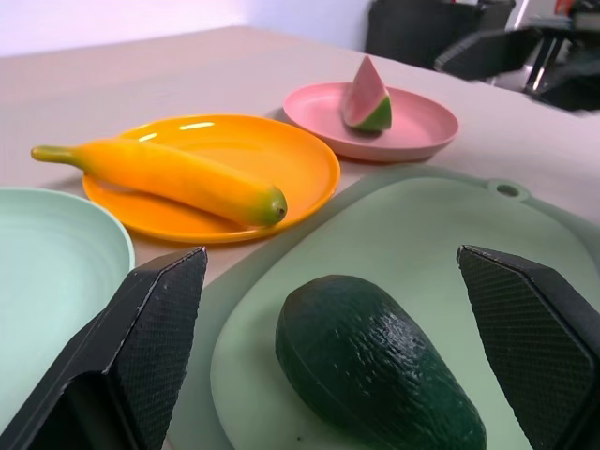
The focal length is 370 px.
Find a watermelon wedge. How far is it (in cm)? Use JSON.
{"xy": [367, 103], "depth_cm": 38.0}
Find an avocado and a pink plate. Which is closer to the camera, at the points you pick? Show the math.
Avocado: at (354, 356), depth ≈ 12.5 cm
Pink plate: at (424, 127), depth ≈ 41.9 cm
Comparison: 12.5 < 41.9
Closer: avocado
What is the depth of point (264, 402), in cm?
15.3
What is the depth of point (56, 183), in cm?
28.9
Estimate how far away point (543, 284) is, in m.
0.070
